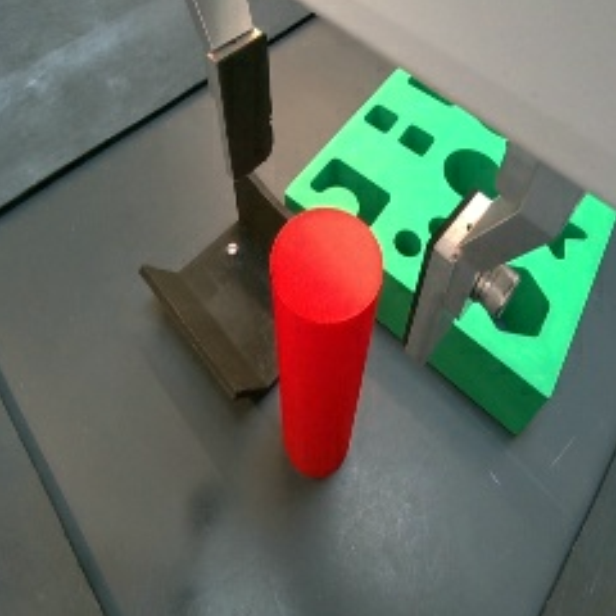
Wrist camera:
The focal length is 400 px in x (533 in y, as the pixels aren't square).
Q1. What's the range from the camera to the red cylinder peg at (x=322, y=340)? Tell me briefly.
A1. Depth: 6.8 in.

Q2. How far away does the spot at (x=568, y=401) sit from the point where this was shot? Tell me briefly.
A2. Maybe 12.3 in.

Q3. Need to know the nearer one: the spot at (x=599, y=517) or the spot at (x=329, y=32). Tell me briefly.
A3. Going with the spot at (x=599, y=517).

Q4. Taking depth into account, what's the distance between the red cylinder peg at (x=322, y=340) and the spot at (x=132, y=514)? Tell me briefly.
A4. They're about 7.3 in apart.

Q5. what depth is the spot at (x=291, y=101) at
Tell me briefly.
A5. Depth: 18.9 in.

Q6. Measured from the camera, is the spot at (x=132, y=514) farther than the spot at (x=519, y=324)?
A6. No.

